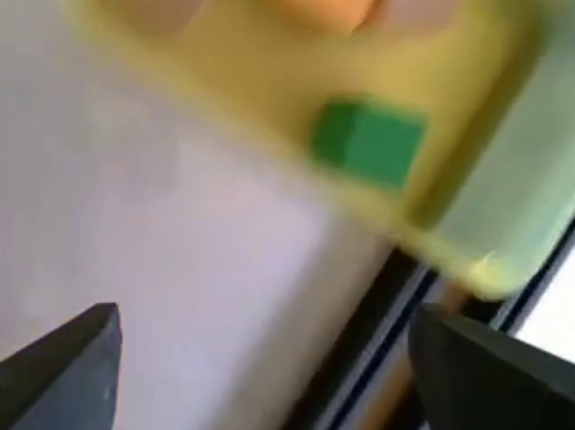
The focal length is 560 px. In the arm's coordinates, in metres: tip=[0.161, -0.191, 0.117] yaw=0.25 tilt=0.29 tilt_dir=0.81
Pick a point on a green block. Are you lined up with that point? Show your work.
Green block: pixel (367, 138)
Spot straight below the gripper: (157, 225)
Gap right in the picture: about 0.073 m
Gap up in the picture: about 0.036 m
Picture right, in the arm's axes = (cos(yaw), sin(yaw)) = (cos(0.25), sin(0.25)) = (0.969, 0.247)
Picture up, in the arm's axes = (-sin(yaw), cos(yaw)) = (-0.247, 0.969)
Move = gap right * picture right + gap up * picture up = 0.073 * (0.969, 0.247) + 0.036 * (-0.247, 0.969) = (0.062, 0.053) m
Target = tip + move = (0.161, -0.191) + (0.062, 0.053) = (0.223, -0.138) m
Distance to move = sqrt(0.062^2 + 0.053^2) = 0.082 m
Lined up (within 0.02 m)? 0.082 >= 0.02, so no
